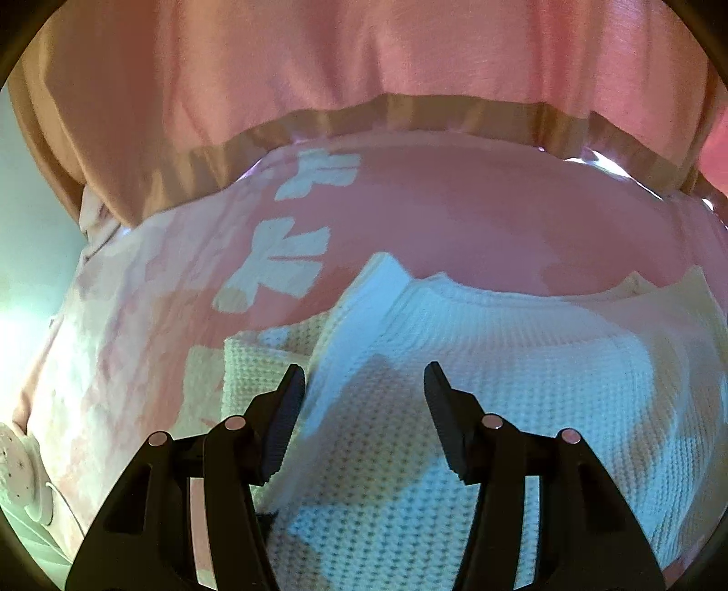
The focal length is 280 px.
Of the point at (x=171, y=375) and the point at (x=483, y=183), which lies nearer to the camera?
The point at (x=171, y=375)
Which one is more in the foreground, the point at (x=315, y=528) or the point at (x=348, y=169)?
The point at (x=315, y=528)
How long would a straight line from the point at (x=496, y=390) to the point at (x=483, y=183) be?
~23 cm
